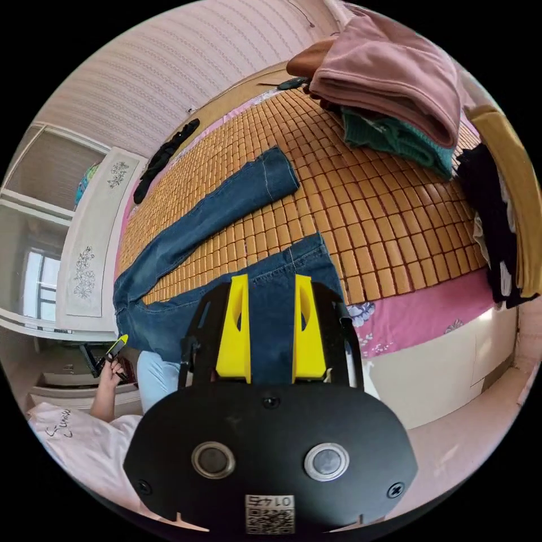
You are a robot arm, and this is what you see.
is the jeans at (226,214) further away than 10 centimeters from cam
Yes.
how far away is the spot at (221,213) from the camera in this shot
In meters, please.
0.318 meters.
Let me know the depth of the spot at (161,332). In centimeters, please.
37.5 centimeters.
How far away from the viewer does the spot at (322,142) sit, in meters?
0.257 meters.
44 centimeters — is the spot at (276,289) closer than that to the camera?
Yes.
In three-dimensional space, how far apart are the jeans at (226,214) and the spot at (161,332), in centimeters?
36.9 centimeters.
